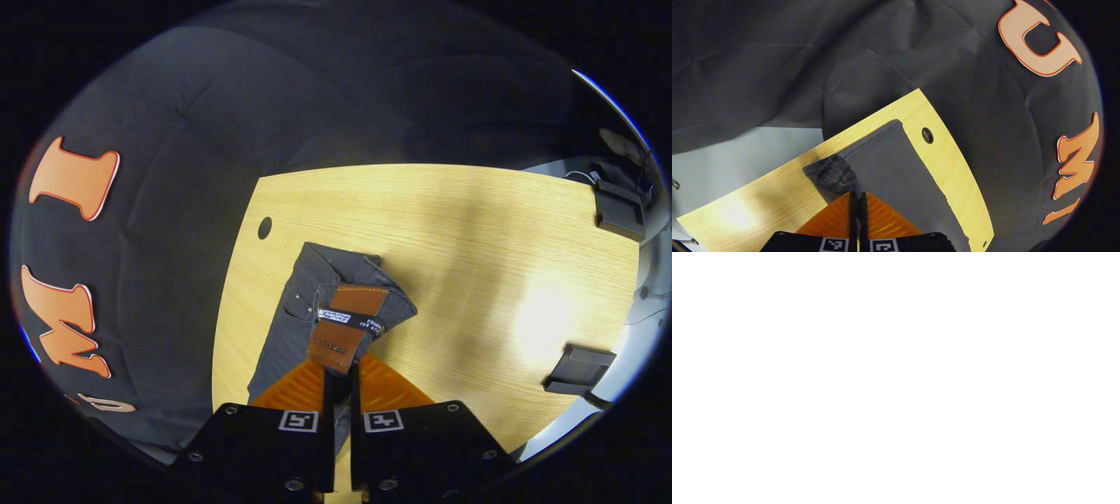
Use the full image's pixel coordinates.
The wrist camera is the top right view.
Between point (x=898, y=148) and point (x=789, y=199), which is nearer the lens? Use a full sentence.

Of the two, point (x=789, y=199) and point (x=898, y=148), the one nearest the camera is point (x=789, y=199).

Estimate the distance between the camera and the jeans at (x=897, y=170). I need it in metres. Round it. Use a full sentence.

The estimated depth of the jeans at (x=897, y=170) from the camera is 0.36 m.

Estimate how far from the lens the wooden tabletop at (x=762, y=210) is. I need it in metres. Round it. Use a full sentence.

The scene depth at the wooden tabletop at (x=762, y=210) is 0.14 m.

Find which of point (x=893, y=186) and point (x=979, y=86) lies farther from the camera. Use a full sentence.

Measured from the camera, the farther of point (x=893, y=186) and point (x=979, y=86) is point (x=979, y=86).

Let me know whether point (x=730, y=123) is farther from the camera than 0.29 m. Return a boolean.

True

So how far away from us is point (x=916, y=167) in this picture? I need it in metres. Round it. Use a full sentence.

Point (x=916, y=167) lies at roughly 0.40 m from the camera.

Depth of point (x=937, y=167) from the viewer? I need it in metres. Round it. Use a full sentence.

The z-distance from the camera to point (x=937, y=167) is 0.48 m.

Work out how far point (x=730, y=123) is from the wooden tabletop at (x=762, y=210). I need it in metres. Round it. Use a full sentence.

The distance from point (x=730, y=123) to the wooden tabletop at (x=762, y=210) is 0.73 m.

